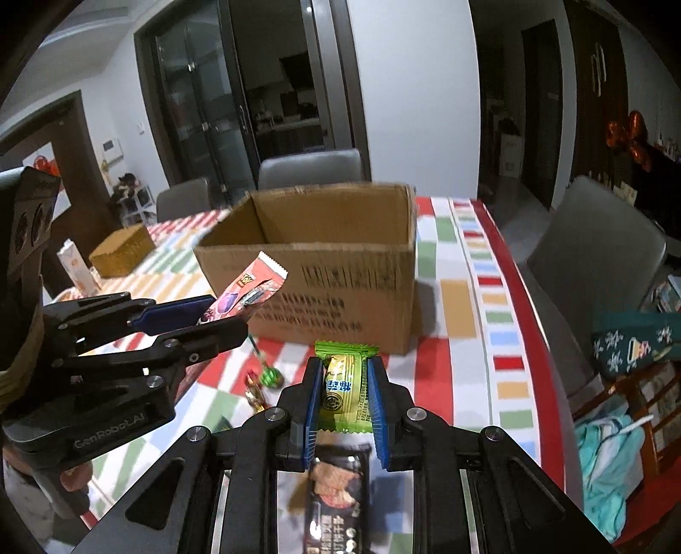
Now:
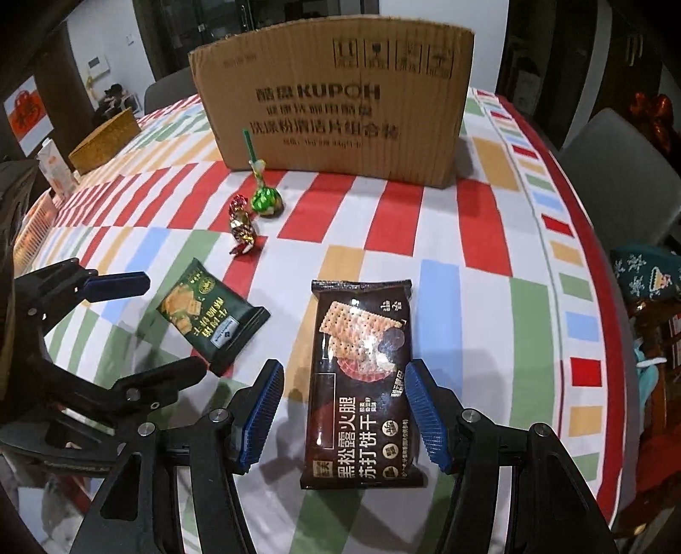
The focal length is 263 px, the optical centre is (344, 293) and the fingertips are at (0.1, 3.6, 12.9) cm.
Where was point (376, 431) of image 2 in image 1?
[343, 533]
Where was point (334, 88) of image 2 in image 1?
[309, 299]
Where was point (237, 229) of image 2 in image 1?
[251, 401]
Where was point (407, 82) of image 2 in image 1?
[362, 296]
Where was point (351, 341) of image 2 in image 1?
[328, 485]
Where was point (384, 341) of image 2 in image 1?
[348, 486]
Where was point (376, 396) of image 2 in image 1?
[343, 515]
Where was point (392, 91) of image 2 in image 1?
[352, 302]
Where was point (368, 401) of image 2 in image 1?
[339, 517]
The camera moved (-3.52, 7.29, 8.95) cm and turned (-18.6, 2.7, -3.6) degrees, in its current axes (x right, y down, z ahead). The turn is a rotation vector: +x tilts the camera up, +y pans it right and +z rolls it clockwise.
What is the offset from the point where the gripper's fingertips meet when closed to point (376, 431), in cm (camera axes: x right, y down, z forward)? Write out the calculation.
Same point in image 1: (343, 533)
Lens distortion: too large to triangulate
Depth ≈ 11.3 cm
Right of the camera ≈ 1.6 cm
Down from the camera ≈ 6.6 cm
Offset = (right, down, depth) - fingertips = (1.6, 6.6, 11.3) - (0.1, 3.6, 12.9) = (1.5, 3.0, -1.6) cm
Is that point where the fingertips would close? no
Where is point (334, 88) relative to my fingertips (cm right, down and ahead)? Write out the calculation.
Same point in image 1: (309, 299)
Lens distortion: too large to triangulate
Depth ≈ 15.0 cm
Right of the camera ≈ -0.7 cm
Down from the camera ≈ -15.0 cm
Offset = (right, down, depth) - fingertips = (-0.7, -15.0, 15.0) - (0.1, 3.6, 12.9) = (-0.8, -18.6, 2.1) cm
Is that point where the fingertips would close? no
